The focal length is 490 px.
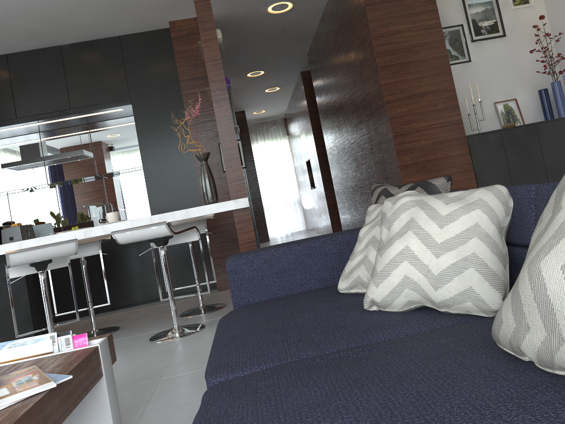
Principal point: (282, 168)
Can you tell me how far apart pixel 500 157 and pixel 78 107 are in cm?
373

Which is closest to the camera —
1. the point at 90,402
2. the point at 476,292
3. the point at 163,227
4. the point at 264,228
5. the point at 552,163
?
the point at 476,292

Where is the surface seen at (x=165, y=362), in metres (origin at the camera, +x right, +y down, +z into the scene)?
(-0.60, 0.99, 2.49)

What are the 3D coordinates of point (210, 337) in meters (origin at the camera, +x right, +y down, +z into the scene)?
(-0.42, 0.98, 2.82)

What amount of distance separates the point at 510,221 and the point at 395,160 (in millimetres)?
2294

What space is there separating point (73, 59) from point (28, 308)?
8.10 feet

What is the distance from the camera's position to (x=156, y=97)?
465 centimetres

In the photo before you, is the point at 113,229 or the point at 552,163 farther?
the point at 552,163

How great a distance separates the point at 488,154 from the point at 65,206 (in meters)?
4.16

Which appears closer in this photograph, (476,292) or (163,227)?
(476,292)

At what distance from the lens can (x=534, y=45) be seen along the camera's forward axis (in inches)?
166

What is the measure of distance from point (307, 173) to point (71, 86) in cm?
491

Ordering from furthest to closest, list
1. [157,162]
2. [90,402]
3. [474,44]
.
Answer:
[157,162], [474,44], [90,402]

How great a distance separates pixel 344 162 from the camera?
545 cm

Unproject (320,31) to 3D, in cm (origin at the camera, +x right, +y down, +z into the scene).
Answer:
(42, -152, 542)

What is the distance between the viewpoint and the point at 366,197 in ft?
15.6

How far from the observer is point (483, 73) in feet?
13.7

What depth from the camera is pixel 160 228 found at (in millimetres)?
2874

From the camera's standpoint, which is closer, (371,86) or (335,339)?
(335,339)

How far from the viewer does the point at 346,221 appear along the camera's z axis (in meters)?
5.99

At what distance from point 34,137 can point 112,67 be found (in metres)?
1.19

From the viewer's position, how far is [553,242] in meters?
0.81

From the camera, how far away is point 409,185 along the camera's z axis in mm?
1938
